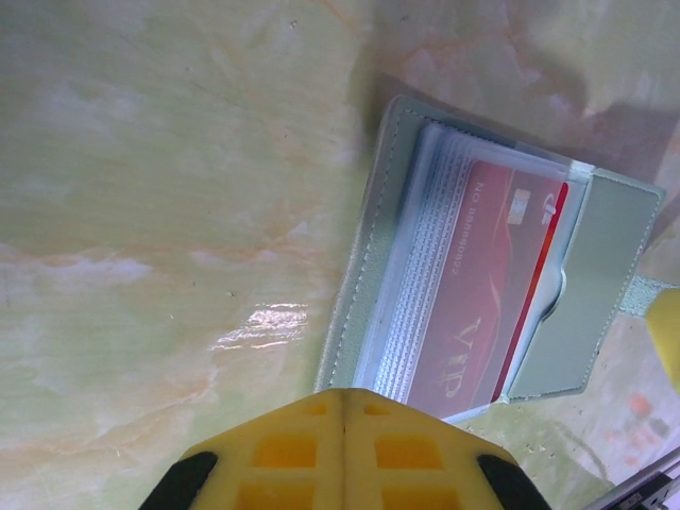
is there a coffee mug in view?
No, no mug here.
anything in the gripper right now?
Can't tell for sure, the yellow jaws look closed with nothing visible sticking out of them.
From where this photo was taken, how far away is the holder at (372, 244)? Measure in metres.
0.112
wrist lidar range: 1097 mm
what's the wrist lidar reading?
The wrist lidar reads 1097 mm.
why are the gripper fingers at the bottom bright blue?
They aren't blue, the fingers at the bottom are yellow.
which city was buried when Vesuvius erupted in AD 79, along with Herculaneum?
Pompeii was buried in that eruption.
